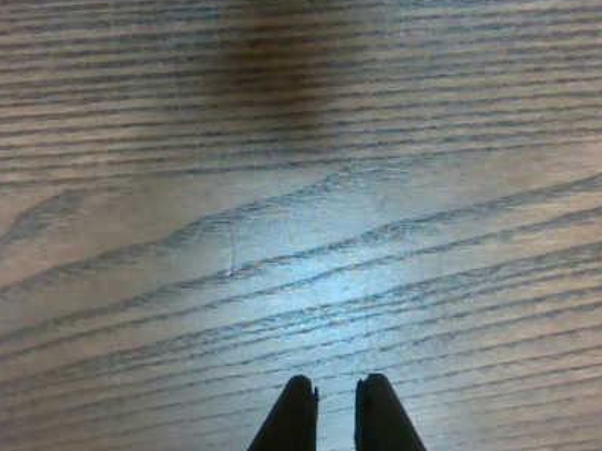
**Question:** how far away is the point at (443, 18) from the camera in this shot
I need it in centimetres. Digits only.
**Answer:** 11

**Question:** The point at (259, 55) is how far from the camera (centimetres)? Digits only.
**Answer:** 12

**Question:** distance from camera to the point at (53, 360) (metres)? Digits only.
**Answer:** 0.16

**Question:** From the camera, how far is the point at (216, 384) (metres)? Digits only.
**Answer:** 0.17

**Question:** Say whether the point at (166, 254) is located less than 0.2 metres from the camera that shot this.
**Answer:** yes

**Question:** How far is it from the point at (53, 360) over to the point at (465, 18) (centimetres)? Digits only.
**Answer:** 16

